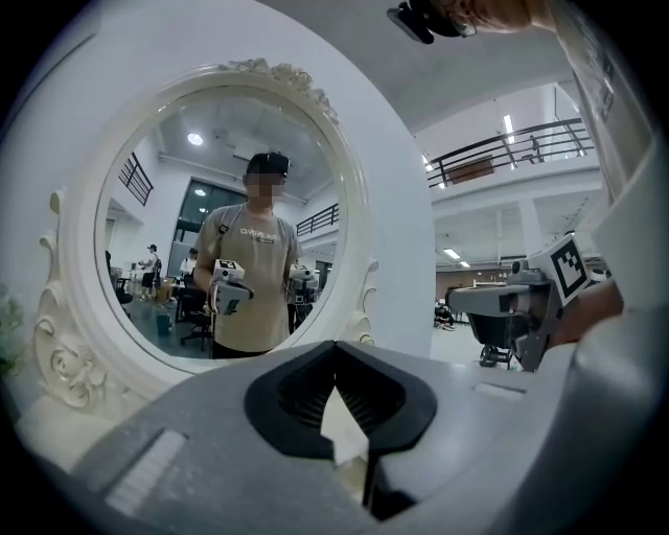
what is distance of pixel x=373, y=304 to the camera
1.4 ft

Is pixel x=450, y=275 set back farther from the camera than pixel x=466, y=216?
yes

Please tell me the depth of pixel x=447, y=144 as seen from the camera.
10.1 ft

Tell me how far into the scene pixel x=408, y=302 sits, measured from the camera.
1.8 ft

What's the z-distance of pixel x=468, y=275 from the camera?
16.2 ft

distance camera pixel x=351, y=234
1.2 ft

